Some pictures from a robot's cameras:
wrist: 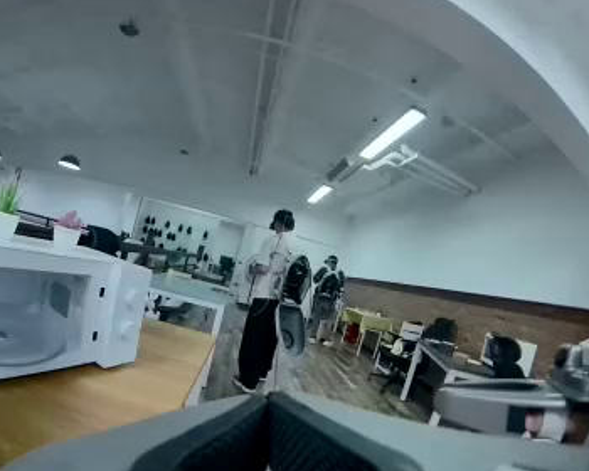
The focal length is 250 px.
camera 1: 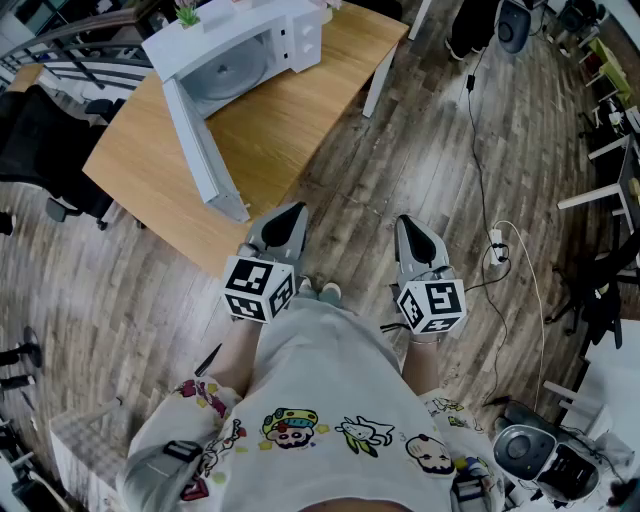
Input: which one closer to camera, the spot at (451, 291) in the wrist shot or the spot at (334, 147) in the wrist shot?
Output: spot at (451, 291) in the wrist shot
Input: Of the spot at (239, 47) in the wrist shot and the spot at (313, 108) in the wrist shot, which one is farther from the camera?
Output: spot at (313, 108) in the wrist shot
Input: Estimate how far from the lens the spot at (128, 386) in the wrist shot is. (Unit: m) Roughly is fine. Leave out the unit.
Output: 0.4
